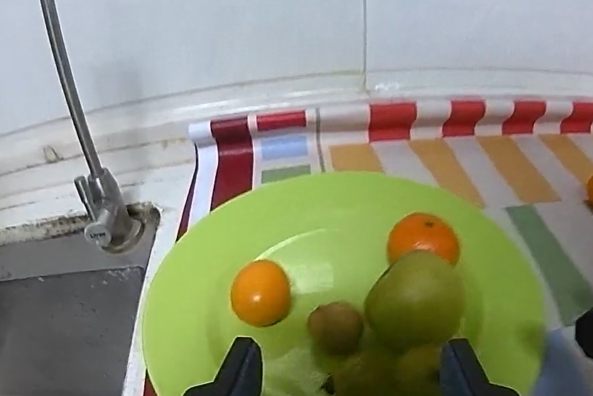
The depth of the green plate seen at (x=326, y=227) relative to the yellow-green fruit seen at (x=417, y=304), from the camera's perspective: farther.
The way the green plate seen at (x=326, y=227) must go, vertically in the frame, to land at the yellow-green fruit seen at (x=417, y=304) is down.
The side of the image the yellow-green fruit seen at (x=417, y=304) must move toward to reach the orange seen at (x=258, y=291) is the left.
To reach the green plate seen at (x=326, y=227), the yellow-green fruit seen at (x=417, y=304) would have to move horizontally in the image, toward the left.
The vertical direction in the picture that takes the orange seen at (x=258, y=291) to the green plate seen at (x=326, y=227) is up.
